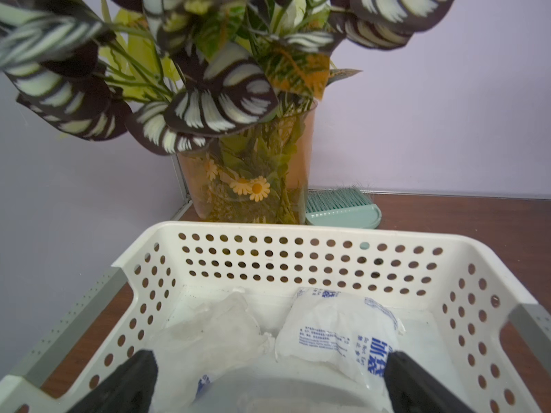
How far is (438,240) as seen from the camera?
20.4 cm

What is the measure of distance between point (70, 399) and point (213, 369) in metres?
0.09

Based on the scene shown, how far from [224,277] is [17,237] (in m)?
0.22

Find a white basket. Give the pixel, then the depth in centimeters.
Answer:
(314, 229), 22.2 centimeters

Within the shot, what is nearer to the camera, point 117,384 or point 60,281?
point 117,384

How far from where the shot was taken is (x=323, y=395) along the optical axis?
17.0 cm

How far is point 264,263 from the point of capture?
0.24 metres

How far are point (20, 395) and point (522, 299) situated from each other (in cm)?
30.6

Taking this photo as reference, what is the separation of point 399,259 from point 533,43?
37.2 cm

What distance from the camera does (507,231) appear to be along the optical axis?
1.078 feet

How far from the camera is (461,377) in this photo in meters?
0.18

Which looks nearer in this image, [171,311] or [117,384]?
[117,384]

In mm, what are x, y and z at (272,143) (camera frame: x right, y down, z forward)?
(-3, -58, 236)

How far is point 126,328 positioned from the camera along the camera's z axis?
185mm

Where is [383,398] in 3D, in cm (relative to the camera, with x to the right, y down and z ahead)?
(8.1, 13.5, 16.6)

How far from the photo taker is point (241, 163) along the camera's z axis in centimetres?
24.4

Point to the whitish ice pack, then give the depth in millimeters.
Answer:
[332,329], 194 millimeters

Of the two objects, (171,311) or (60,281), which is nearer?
(171,311)

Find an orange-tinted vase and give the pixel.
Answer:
(296, 161)

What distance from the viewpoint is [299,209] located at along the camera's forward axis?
30.3 cm
